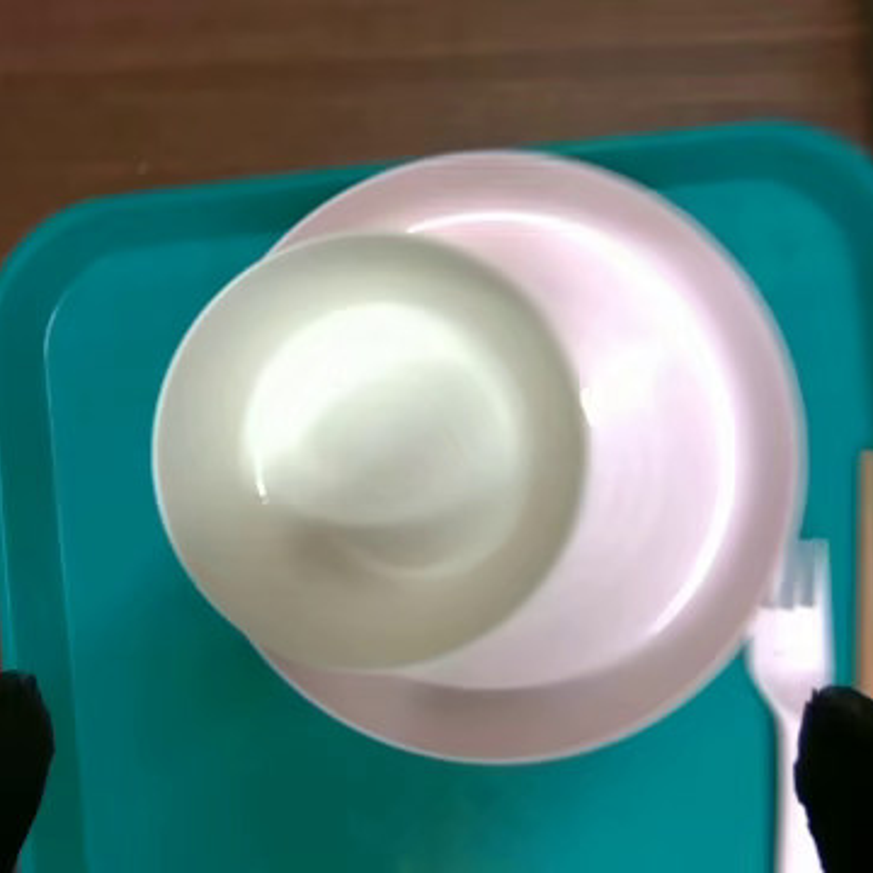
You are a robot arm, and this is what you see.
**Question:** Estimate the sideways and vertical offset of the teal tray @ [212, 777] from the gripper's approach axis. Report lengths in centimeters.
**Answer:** Aligning the claw with the teal tray @ [212, 777] in the gripper's frame takes 7.1 cm left and 14.5 cm down.

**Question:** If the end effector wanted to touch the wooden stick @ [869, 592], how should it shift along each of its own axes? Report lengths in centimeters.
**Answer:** Move 14.1 cm right, 8.1 cm down and 13.2 cm forward.

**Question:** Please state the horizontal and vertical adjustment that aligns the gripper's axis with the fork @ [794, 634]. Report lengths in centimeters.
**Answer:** The in-plane displacement from the gripper axis to the fork @ [794, 634] amounts to 11.6 cm right and 9.2 cm down.

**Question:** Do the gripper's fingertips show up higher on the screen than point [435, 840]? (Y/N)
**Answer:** Y.

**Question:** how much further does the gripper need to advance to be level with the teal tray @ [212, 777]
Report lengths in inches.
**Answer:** Approx. 4.5 in.

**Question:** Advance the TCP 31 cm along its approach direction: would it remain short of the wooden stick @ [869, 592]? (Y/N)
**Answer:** N

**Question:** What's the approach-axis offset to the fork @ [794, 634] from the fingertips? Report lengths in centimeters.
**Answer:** 12.4 cm ahead.

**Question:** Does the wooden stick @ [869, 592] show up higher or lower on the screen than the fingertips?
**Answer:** The wooden stick @ [869, 592] is higher in the picture.

